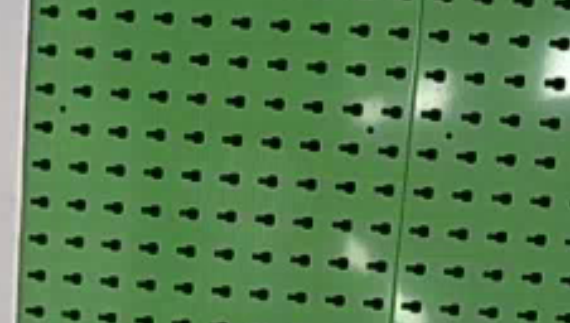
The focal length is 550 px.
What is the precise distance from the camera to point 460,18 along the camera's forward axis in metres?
0.72

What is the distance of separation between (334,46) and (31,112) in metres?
0.40

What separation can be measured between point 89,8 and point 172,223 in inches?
11.75

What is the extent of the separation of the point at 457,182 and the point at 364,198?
11.9 centimetres

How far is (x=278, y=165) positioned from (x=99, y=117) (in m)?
0.24

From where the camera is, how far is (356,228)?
72.2 cm

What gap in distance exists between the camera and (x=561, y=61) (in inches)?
29.05

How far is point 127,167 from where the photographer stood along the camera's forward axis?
2.264 feet

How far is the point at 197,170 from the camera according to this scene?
0.70 metres

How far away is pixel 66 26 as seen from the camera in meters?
0.68

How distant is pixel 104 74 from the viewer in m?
0.68

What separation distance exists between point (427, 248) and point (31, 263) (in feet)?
1.70

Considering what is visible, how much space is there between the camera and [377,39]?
0.71 meters

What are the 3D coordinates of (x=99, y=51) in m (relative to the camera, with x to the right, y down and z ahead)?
(-0.240, -0.142, 0.681)

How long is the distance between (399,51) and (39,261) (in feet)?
1.78

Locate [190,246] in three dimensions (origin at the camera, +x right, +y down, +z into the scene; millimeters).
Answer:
(-125, 111, 703)

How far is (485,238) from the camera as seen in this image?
0.74 m

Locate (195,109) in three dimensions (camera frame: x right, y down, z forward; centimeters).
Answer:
(-11.7, -6.7, 69.6)
